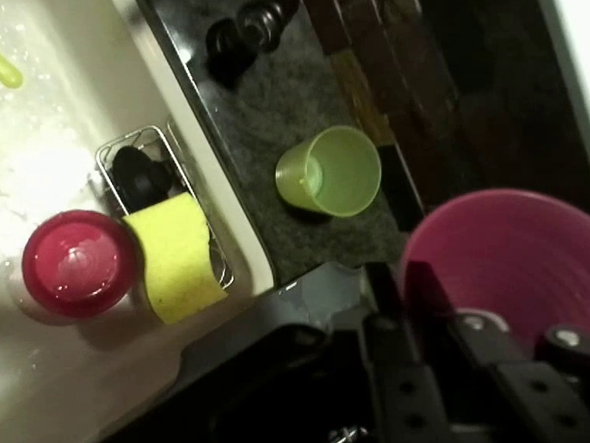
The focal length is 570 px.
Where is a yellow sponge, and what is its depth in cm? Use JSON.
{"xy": [178, 258], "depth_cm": 55.9}
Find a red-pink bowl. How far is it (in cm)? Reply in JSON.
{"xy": [78, 265], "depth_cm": 65.5}
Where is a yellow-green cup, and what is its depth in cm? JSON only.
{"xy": [332, 173], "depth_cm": 52.3}
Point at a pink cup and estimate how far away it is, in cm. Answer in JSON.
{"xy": [543, 265], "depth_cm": 17.9}
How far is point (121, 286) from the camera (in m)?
0.663
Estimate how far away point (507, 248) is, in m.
0.182
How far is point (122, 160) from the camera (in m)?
0.562
